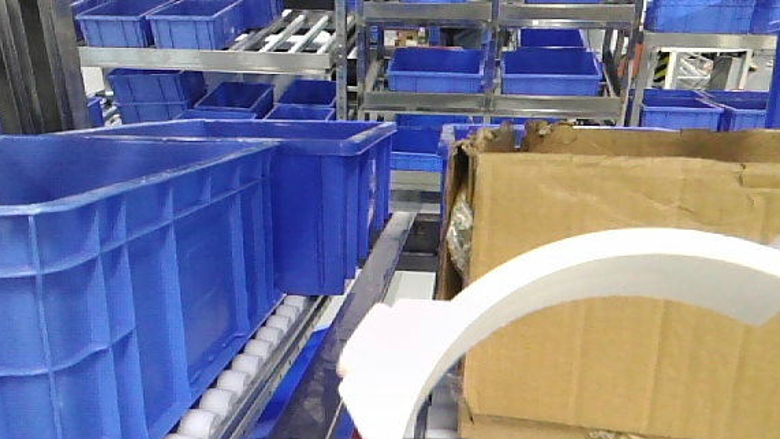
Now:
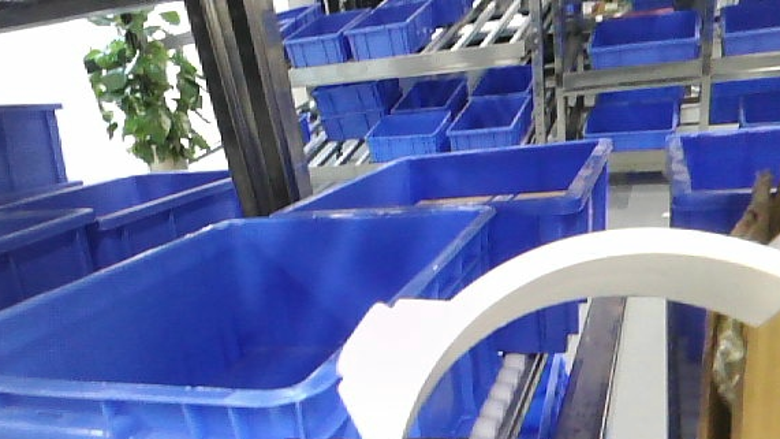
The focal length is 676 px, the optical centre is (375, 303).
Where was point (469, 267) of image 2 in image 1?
[247, 185]
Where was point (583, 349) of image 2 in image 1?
[357, 286]
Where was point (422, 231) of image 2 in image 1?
[204, 155]
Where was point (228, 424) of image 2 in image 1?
out of view
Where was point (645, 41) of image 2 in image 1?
[437, 71]
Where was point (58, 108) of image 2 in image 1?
out of view
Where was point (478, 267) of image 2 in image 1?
[259, 192]
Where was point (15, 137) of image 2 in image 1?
out of view
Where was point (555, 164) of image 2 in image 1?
[344, 136]
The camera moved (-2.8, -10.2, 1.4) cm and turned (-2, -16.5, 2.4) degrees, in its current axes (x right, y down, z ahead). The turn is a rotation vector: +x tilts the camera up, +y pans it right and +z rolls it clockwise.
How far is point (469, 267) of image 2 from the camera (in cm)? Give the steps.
Same point in image 1: (247, 185)
Lens distortion: small
Without the rotation = (247, 185) rotated by (2, 16.5, -2.4) degrees = (438, 164)
Disparity in y = 164 - 267 = -103 px
Pixels from centre = 164 - 303 = -139 px
Depth = (focal length · move down - pixels from centre · move ahead) / disparity = (676 · (-10.2) - (-139) · 1.4) / (-103) = (-6895.2 - (-194.6)) / (-103) = -6700.6 / (-103) = 65.1 cm
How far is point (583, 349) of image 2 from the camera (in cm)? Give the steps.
Same point in image 1: (357, 286)
Lens distortion: small
Without the rotation = (357, 286) rotated by (2, 16.5, -2.4) degrees = (555, 258)
Disparity in y = 258 - 349 = -91 px
Pixels from centre = 258 - 303 = -45 px
Depth = (focal length · move down - pixels from centre · move ahead) / disparity = (676 · (-10.2) - (-45) · 1.4) / (-91) = (-6895.2 - (-63)) / (-91) = -6832.2 / (-91) = 75.1 cm
